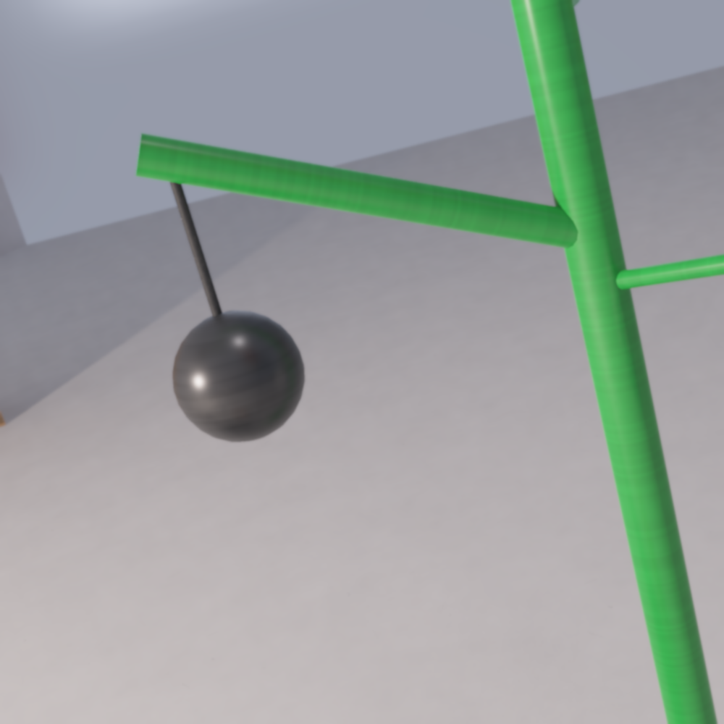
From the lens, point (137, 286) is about 275.5 cm away.
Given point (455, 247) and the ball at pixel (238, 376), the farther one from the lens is point (455, 247).
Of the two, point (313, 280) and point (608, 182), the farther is point (313, 280).
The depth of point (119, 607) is 93.4 cm.
